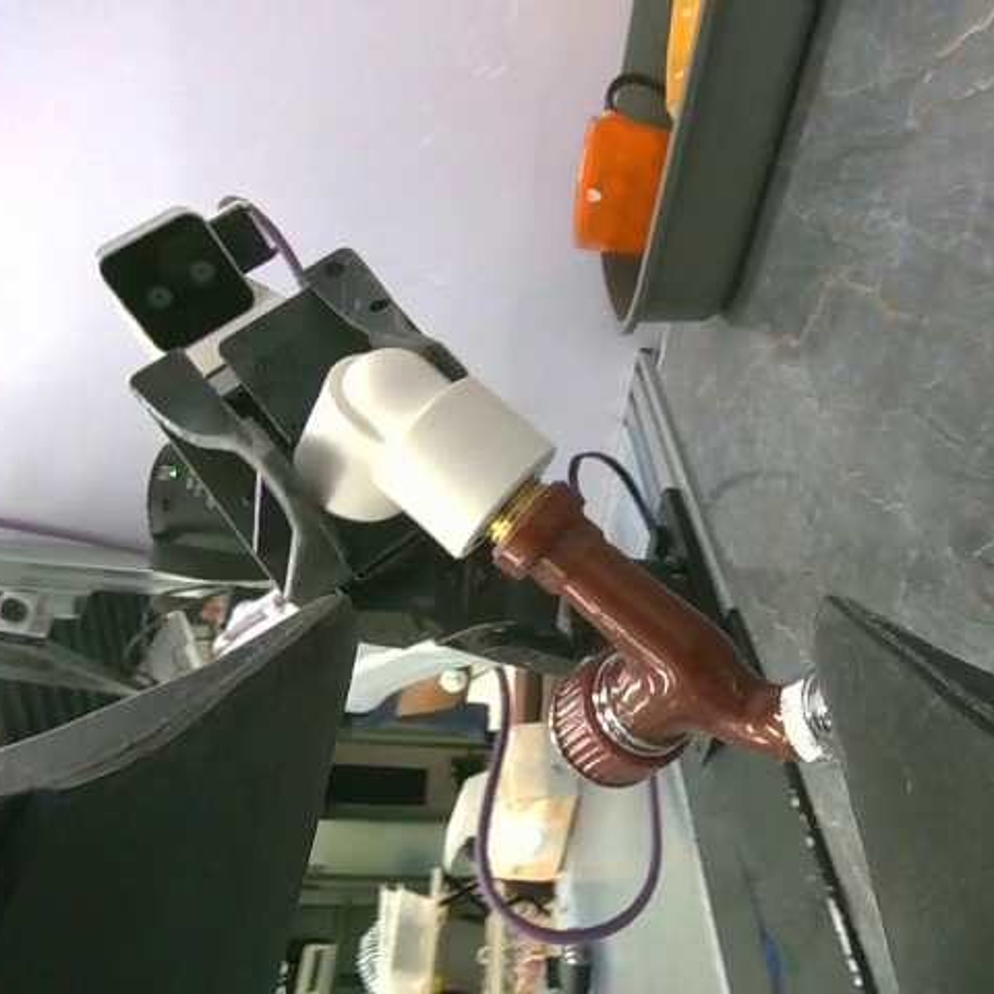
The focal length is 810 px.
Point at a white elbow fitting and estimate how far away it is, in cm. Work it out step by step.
Location: (404, 440)
Opposite edges: (397, 513), (455, 382)
Span in the image = sqrt((455 - 397)**2 + (513 - 382)**2) = 143 px
True span ~ 3.7 cm
Distance = focal length * true span / span in the image = 810 * 3.7 / 143 = 21.0 cm
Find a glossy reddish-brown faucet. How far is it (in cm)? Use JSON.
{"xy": [626, 713], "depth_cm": 20.8}
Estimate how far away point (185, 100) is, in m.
0.61
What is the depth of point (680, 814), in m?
0.49
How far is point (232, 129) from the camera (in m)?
0.62
